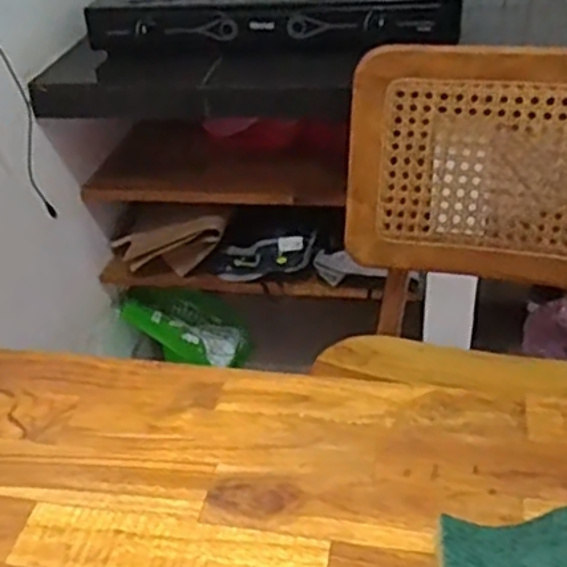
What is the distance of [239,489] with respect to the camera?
0.484 m

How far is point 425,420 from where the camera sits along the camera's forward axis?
20.85 inches

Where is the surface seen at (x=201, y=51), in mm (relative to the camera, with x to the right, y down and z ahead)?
(-157, -439, 1466)

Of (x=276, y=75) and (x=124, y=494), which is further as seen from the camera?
(x=276, y=75)

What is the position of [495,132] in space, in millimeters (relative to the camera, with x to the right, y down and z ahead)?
(246, -175, 917)

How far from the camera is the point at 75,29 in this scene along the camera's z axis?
5.177 ft

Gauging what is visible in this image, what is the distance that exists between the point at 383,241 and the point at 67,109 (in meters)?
0.767

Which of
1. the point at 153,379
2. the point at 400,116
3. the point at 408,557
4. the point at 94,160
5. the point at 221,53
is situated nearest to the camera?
the point at 408,557

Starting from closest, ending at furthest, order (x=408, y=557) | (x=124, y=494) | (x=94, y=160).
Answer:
(x=408, y=557) < (x=124, y=494) < (x=94, y=160)

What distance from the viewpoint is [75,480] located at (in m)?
0.494

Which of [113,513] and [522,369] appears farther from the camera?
[522,369]

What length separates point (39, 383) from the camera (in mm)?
578

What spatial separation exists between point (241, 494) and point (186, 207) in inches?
47.48

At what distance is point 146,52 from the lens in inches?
56.90

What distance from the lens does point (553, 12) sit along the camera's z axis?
173.8 centimetres

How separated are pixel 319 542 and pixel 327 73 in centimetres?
119.8

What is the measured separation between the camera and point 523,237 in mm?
938

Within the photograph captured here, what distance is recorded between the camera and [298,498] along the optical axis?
0.477 metres

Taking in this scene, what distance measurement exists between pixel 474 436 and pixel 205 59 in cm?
113.8

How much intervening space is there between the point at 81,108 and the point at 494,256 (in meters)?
0.887

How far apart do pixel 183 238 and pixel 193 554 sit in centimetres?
120.2

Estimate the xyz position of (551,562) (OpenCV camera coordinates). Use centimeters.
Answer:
(14.0, 14.6, 40.0)
